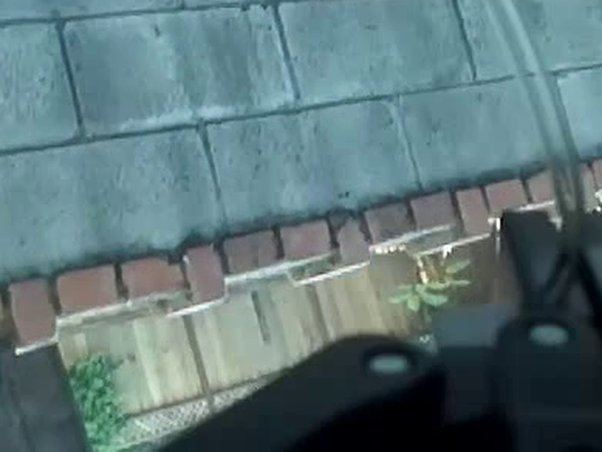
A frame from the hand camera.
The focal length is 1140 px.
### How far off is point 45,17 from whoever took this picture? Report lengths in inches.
I'd say 70.6 in.

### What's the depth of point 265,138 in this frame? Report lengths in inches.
Point 265,138 sits about 76.1 in away.

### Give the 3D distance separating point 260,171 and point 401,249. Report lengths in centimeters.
It comes to 30.6 cm.

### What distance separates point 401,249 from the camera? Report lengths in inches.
80.0 in, roughly.

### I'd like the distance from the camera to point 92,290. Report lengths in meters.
About 1.743 m.

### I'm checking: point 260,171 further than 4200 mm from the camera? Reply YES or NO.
NO

